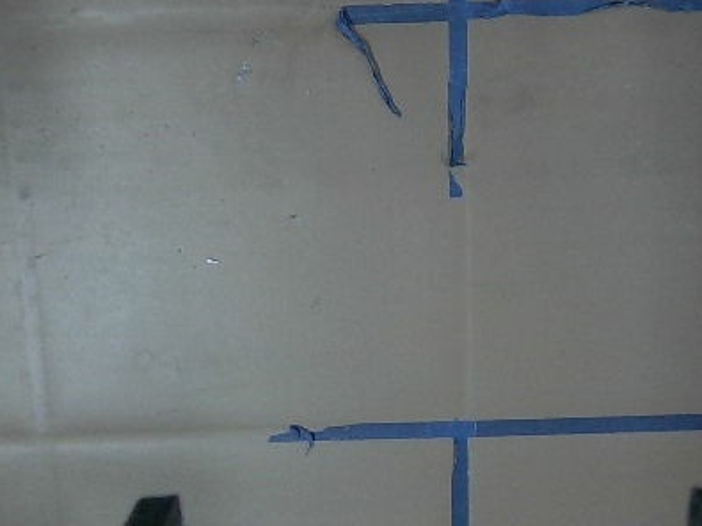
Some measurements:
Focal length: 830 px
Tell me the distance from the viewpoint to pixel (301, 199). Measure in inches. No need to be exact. About 18in.
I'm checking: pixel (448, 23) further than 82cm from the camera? No.
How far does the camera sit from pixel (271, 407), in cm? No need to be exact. About 50cm.
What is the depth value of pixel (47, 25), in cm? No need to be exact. About 45cm.
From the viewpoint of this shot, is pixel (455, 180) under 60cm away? Yes.
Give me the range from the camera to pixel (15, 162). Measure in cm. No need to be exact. About 47cm.
